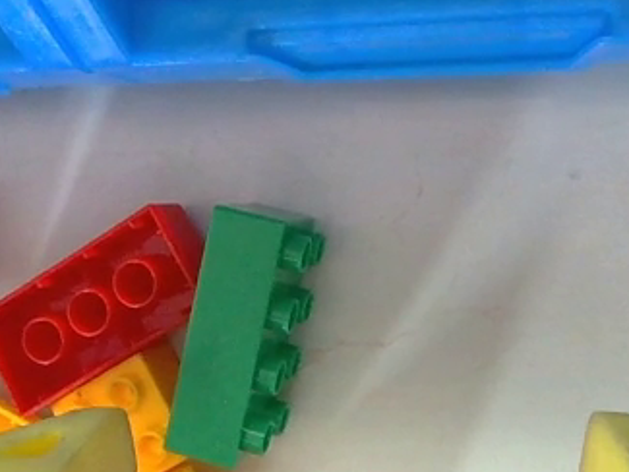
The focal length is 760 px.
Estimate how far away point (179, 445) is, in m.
0.189
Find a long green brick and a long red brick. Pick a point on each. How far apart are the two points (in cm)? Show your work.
Long green brick: at (246, 329), depth ≈ 18.7 cm
Long red brick: at (91, 304), depth ≈ 20.5 cm
Difference across the image ≈ 4.5 cm
Depth difference = 20.5 − 18.7 = 1.8 cm
Total distance = √(difference across the image² + depth difference²) = √(4.5² + 1.8²) = 4.8 cm
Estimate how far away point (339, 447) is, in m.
0.214
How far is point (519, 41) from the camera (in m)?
0.164
